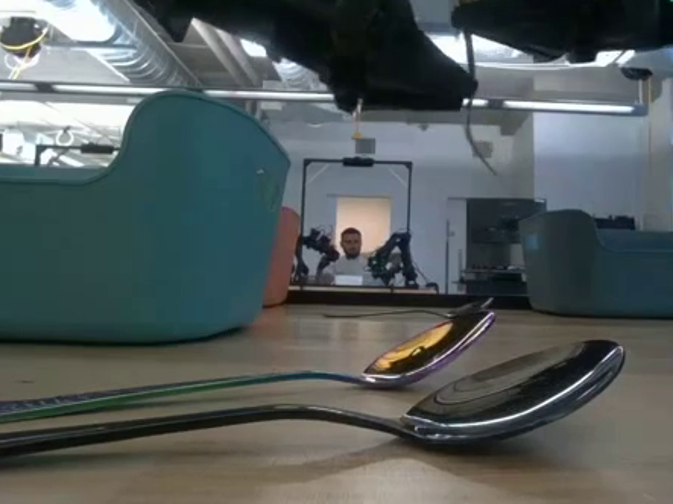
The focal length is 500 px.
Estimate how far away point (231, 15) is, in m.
0.325
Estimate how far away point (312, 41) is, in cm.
32.5
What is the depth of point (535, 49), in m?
0.356
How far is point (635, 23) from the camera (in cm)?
25.9
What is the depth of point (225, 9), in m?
0.322
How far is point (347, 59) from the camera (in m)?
0.286
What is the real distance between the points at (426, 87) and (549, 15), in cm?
9.7
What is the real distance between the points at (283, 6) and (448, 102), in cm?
13.4
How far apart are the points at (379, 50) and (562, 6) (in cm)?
12.0
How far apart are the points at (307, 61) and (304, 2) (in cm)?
3.7
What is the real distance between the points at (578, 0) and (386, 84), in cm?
13.0
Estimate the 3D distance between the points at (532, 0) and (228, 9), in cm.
20.0
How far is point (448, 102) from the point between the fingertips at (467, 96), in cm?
2.0
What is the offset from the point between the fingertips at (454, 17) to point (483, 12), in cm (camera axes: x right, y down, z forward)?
1.9, 0.1, -0.9
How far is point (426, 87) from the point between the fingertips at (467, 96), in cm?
4.6
